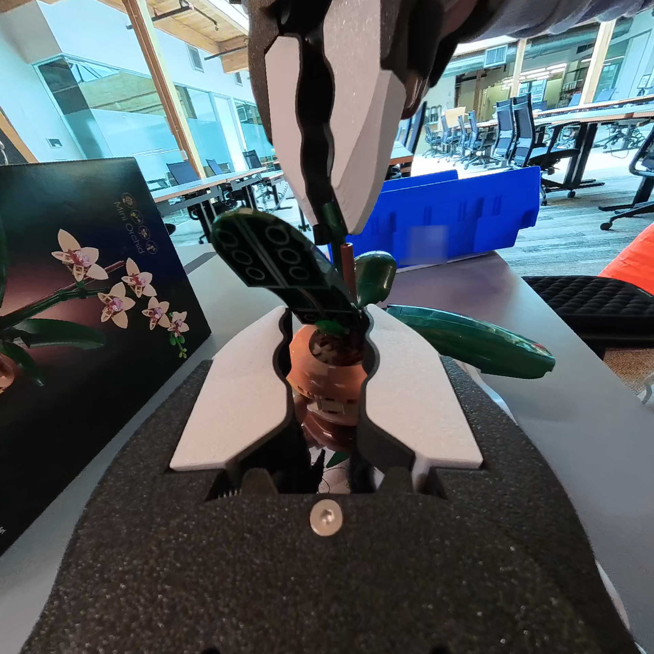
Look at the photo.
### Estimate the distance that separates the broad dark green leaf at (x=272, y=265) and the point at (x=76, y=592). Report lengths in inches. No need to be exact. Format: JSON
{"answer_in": 3}

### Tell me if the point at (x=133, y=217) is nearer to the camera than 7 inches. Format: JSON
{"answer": false}

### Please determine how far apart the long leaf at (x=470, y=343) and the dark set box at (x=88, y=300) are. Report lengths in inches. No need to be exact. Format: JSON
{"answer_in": 10}

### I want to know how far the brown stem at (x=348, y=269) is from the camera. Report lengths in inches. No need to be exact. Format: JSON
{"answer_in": 5}

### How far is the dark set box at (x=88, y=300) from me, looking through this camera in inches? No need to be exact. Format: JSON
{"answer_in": 8}

